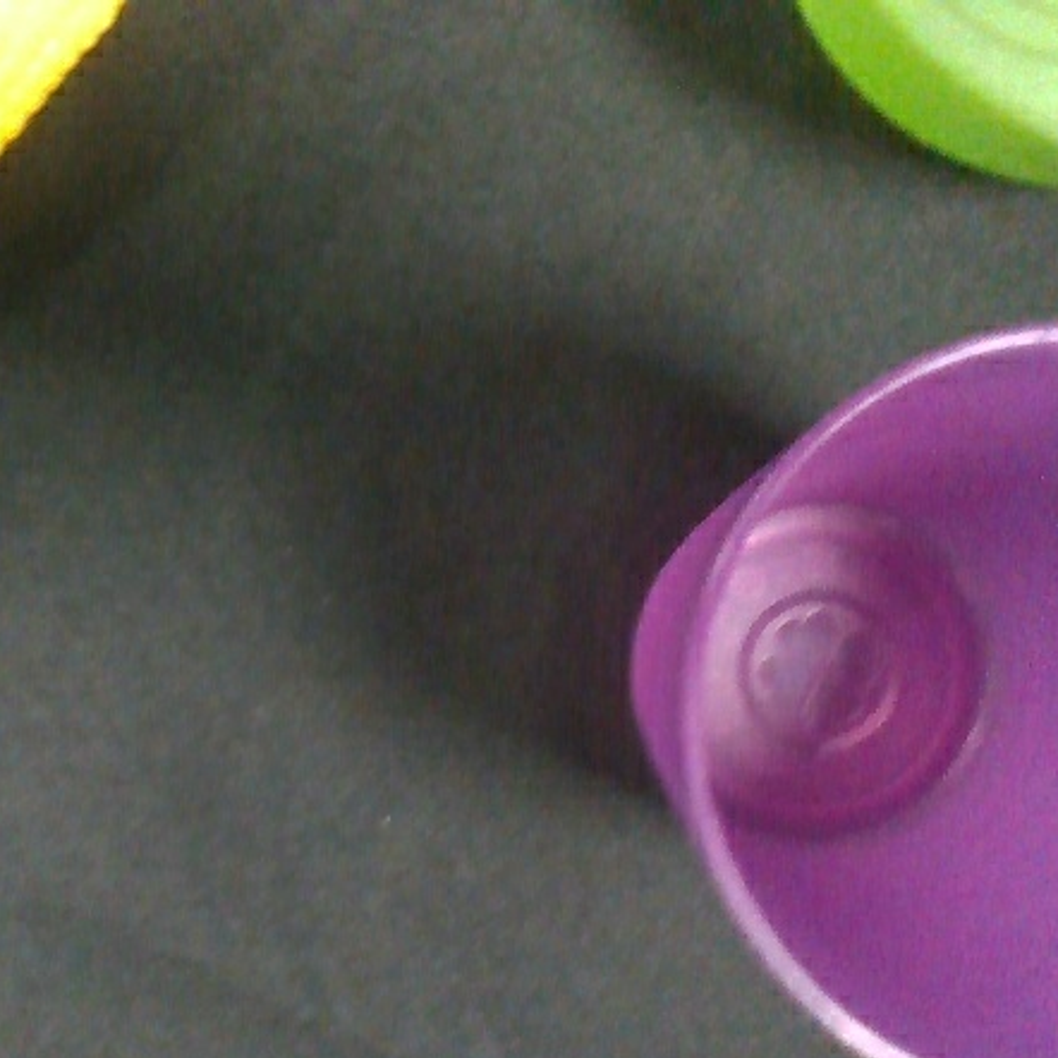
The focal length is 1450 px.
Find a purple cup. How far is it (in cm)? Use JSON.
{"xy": [867, 659], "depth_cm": 22.4}
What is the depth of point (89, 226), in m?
0.231
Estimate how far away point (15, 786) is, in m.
0.231
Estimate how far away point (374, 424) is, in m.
0.230
